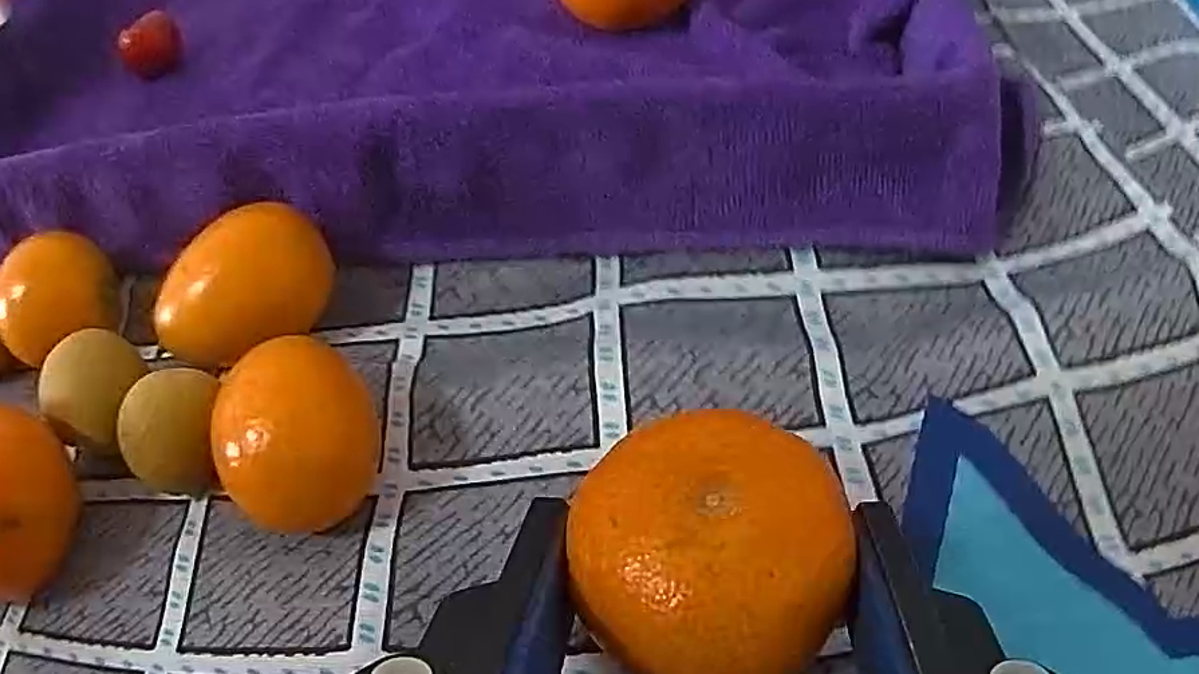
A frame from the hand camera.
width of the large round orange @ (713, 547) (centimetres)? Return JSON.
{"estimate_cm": 3.7}

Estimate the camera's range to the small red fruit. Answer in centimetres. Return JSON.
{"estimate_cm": 22.7}

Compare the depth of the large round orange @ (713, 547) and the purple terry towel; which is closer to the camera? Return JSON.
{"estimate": "large round orange"}

